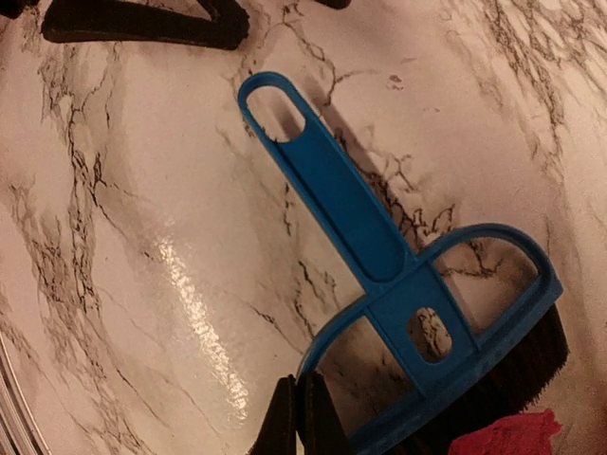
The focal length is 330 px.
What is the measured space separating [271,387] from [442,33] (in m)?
0.163

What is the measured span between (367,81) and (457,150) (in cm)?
4.4

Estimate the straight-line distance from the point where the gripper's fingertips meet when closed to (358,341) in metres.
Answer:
0.027

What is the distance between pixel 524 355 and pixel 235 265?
0.367 feet

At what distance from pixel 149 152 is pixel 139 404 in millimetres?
105

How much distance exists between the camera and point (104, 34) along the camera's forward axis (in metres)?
0.089

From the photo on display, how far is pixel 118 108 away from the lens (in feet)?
0.430

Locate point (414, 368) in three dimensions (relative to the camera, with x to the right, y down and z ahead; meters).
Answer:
(0.039, 0.046, 0.095)

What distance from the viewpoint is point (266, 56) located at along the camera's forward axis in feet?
0.414

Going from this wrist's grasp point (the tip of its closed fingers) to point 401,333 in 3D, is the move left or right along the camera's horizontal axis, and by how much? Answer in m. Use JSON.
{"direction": "right", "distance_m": 0.032}

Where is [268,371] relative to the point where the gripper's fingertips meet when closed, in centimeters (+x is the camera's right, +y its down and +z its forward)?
(-1.1, 0.0, 1.5)

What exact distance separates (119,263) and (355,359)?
99mm

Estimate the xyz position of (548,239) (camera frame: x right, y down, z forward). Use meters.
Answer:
(0.101, 0.006, 0.104)

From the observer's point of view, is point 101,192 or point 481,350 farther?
point 101,192

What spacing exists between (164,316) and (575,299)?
0.546 feet

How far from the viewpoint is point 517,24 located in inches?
4.63

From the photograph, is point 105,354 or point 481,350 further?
point 105,354

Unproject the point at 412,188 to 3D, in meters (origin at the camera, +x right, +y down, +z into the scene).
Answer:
(0.042, -0.013, 0.112)

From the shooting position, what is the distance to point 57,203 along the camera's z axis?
0.420 feet

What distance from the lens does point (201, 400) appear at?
0.357ft

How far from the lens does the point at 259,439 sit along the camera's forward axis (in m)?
0.064

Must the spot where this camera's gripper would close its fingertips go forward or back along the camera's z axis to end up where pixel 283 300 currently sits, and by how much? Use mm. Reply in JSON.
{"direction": "forward", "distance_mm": 18}

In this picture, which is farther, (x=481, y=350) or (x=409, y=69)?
(x=409, y=69)

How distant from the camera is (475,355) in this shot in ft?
0.302

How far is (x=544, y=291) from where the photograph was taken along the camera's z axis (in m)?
0.092
